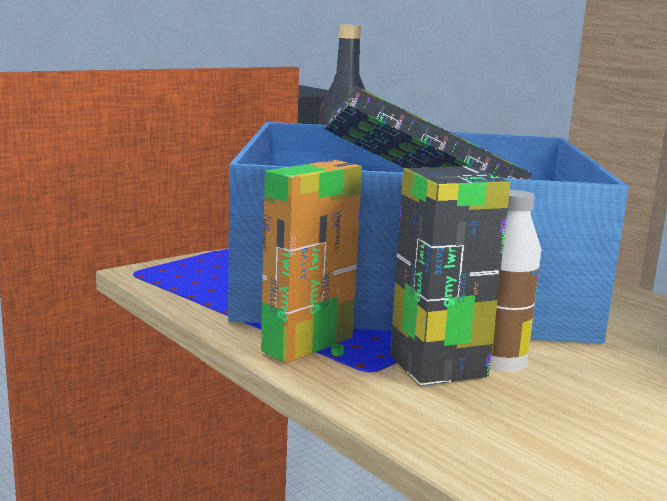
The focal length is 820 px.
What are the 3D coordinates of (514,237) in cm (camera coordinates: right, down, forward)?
(16.8, -1.2, 76.6)

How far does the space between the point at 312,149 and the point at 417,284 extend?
0.42 metres

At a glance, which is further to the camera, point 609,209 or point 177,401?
point 177,401

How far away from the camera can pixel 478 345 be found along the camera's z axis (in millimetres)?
764

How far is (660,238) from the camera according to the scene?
89.31 inches

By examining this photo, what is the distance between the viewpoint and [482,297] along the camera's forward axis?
0.75 metres

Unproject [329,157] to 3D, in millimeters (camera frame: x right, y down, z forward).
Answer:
(-6, -126, 1123)

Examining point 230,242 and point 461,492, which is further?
point 230,242

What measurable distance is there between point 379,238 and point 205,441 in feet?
3.06

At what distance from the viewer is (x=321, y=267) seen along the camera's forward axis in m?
0.79

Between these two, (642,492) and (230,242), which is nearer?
(642,492)

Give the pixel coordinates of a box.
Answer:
[410, 137]

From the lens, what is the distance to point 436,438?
670mm

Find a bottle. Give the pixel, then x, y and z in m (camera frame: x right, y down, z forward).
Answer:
(516, 285), at (0.172, 0.033, 0.773)

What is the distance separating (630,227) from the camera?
2254 millimetres

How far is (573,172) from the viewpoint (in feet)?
3.34

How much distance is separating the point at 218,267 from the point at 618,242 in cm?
48.7

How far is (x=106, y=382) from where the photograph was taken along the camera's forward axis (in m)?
1.46

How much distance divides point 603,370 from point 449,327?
0.18 m
